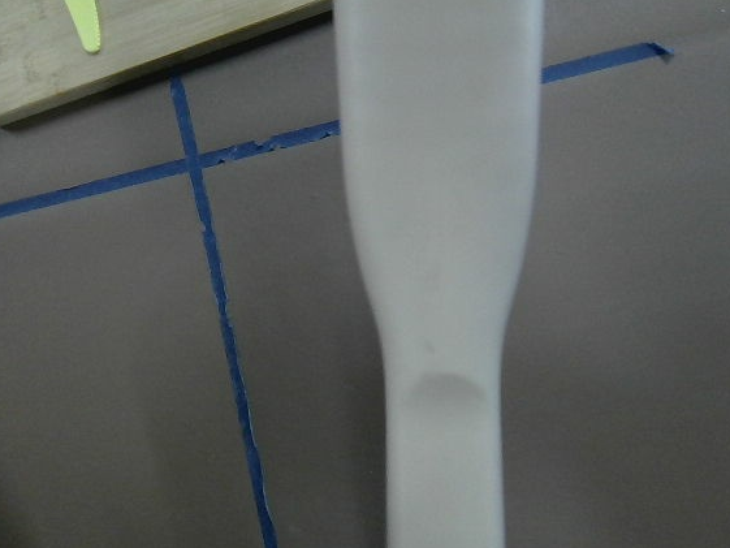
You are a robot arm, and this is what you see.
depth of pixel column 574, row 426
Measure in cm.
Answer: 39 cm.
depth of pixel column 100, row 302
Measure in cm.
Answer: 44 cm.
depth of pixel column 197, row 3
Measure in cm.
Answer: 41 cm.
depth of pixel column 518, row 0
Measure in cm.
Answer: 11 cm.
